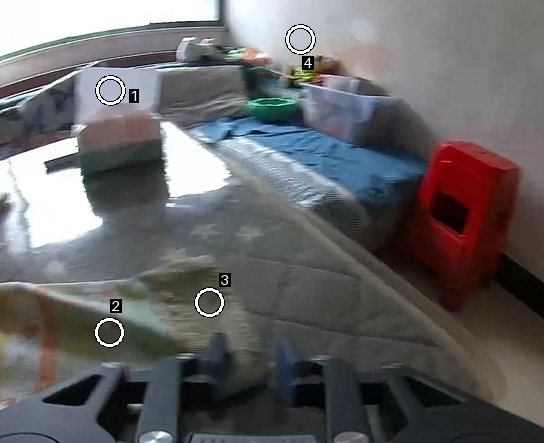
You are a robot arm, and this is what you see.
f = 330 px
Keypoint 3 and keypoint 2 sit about 6.3cm from each other.
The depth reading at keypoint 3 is 19.2cm.
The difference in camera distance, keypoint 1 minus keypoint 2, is 21.6cm.
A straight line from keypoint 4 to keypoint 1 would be 185.2cm long.
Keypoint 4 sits 188.9cm from the camera.
